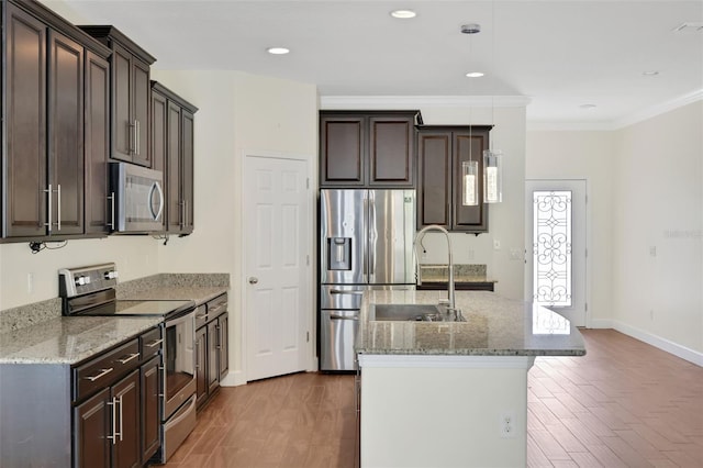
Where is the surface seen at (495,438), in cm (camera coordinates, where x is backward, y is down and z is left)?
(-285, 92, -65)

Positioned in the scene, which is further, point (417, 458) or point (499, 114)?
point (499, 114)

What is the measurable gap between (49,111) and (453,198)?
14.5ft

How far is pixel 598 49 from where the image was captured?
15.8 feet

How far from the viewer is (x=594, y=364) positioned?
255 inches

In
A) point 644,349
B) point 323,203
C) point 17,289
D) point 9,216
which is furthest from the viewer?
point 644,349

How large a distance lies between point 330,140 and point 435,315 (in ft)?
9.77

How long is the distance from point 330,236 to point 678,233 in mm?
3825

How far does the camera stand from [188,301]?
424 cm

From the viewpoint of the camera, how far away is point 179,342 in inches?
158

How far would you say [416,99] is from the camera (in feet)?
22.2

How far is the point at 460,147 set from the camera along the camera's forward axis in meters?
6.60

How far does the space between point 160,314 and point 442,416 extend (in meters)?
1.76

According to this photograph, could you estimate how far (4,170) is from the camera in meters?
2.58

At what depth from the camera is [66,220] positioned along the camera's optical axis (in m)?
3.08

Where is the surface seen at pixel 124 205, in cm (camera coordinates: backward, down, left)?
(-365, -16, 131)

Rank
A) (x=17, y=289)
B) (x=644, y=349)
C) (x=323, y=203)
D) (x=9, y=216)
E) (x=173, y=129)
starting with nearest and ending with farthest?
(x=9, y=216) → (x=17, y=289) → (x=173, y=129) → (x=323, y=203) → (x=644, y=349)

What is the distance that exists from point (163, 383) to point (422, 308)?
1.65m

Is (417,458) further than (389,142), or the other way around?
(389,142)

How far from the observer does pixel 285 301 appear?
592 centimetres

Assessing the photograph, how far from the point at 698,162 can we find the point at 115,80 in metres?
5.65

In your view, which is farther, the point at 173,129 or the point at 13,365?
the point at 173,129

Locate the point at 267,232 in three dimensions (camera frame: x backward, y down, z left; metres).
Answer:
(-5.80, -0.02, 0.77)
